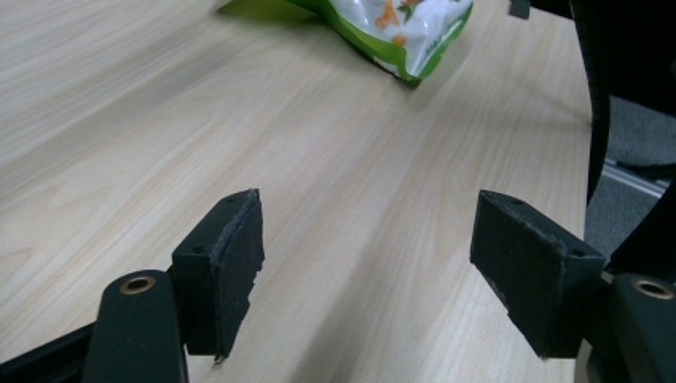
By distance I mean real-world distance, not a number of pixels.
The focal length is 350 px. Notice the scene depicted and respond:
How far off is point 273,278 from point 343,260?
35 mm

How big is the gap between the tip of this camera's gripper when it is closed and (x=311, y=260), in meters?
0.07

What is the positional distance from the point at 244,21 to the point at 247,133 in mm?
136

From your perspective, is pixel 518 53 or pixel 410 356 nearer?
pixel 410 356

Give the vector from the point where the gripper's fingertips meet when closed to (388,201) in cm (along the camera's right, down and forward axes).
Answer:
(1.8, 0.0, 8.2)

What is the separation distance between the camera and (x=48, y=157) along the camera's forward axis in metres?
0.19

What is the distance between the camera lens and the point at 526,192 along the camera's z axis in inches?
8.28

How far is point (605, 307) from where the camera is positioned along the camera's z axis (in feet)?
0.22

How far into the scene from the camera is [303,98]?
0.790ft

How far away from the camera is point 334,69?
0.27 metres

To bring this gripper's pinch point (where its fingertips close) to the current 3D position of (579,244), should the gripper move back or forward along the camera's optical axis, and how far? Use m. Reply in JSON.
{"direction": "back", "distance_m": 0.042}

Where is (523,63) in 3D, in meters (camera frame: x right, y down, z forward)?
(0.167, -0.113, 0.305)

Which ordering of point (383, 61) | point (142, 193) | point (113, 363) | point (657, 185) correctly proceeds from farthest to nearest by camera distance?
point (657, 185)
point (383, 61)
point (142, 193)
point (113, 363)

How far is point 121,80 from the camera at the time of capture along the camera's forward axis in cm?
23.2

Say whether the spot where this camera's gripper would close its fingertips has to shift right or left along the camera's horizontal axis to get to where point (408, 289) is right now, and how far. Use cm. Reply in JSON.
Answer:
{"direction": "right", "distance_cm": 2.4}

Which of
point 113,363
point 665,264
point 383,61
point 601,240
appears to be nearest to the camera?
point 113,363

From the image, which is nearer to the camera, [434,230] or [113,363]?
[113,363]

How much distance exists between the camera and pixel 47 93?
21.6 centimetres

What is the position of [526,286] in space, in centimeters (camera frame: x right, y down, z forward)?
(4.4, 2.2, 7.8)

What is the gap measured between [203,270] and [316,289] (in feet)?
0.32

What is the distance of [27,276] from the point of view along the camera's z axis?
0.15m

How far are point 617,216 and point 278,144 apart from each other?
47.89 inches

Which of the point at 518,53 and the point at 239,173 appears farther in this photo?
the point at 518,53

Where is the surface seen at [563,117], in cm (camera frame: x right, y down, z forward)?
(17.4, -5.6, 26.2)

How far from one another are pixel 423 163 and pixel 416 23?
10.8 cm

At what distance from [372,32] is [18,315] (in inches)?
9.97

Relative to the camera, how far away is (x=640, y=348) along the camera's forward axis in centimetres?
5.2
